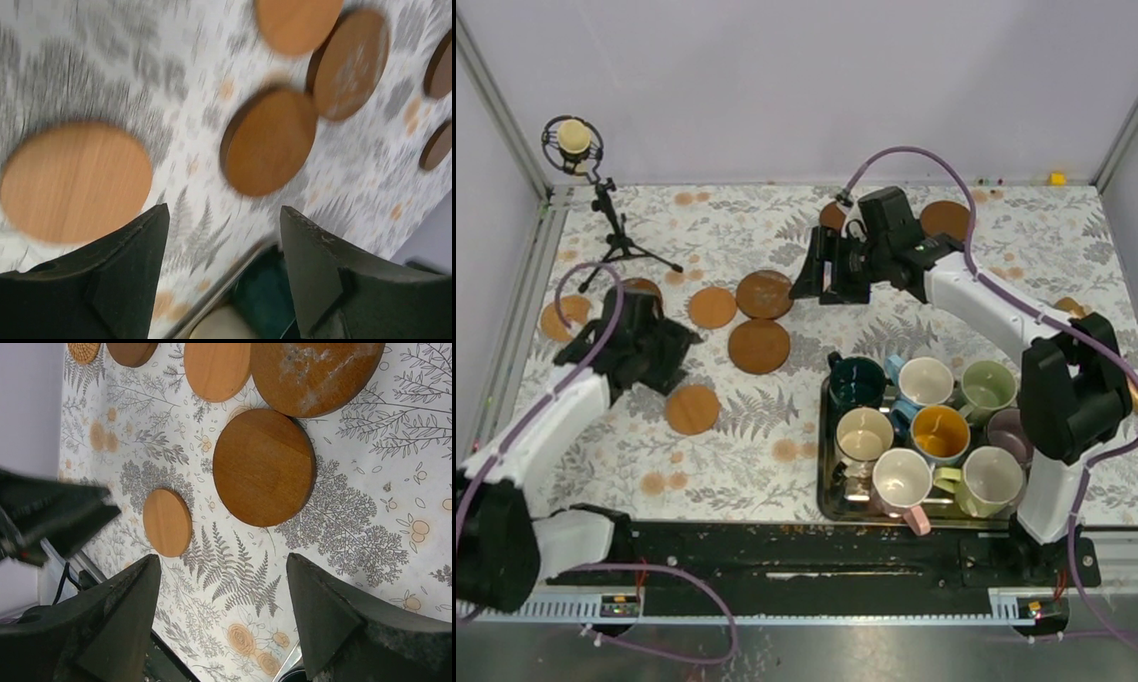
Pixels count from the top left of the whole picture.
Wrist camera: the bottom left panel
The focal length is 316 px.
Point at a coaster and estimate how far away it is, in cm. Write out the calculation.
Location: (264, 467)
Endpoints: (250, 525), (278, 412)
Apparent size = √((278 − 250)² + (525 − 412)²) = 116 px
Physical size ≈ 10.7 cm
Depth = focal length × physical size ÷ apparent size = 316 × 10.7 ÷ 116 = 29.1 cm
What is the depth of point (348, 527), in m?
0.26
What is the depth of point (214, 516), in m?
0.36
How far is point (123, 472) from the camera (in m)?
0.46
